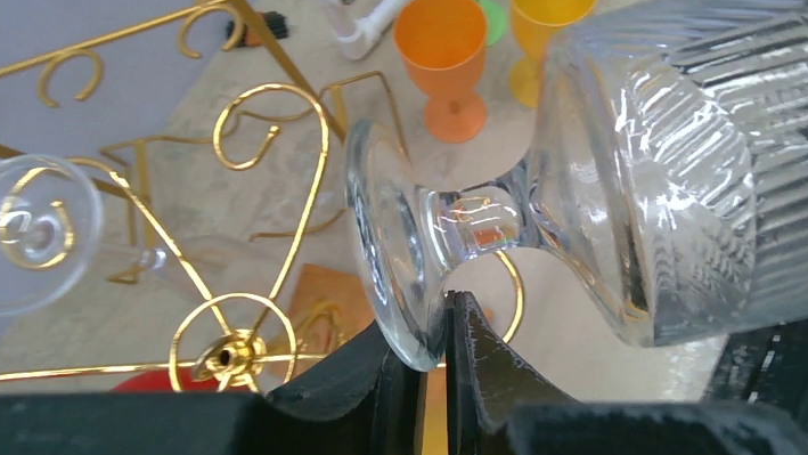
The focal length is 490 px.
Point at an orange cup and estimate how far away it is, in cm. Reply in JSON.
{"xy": [440, 22], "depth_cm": 46.4}
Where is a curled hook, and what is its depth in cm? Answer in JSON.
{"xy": [81, 53], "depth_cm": 25.6}
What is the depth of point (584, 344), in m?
0.511
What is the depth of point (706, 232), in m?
0.089
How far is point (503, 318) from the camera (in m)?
0.523
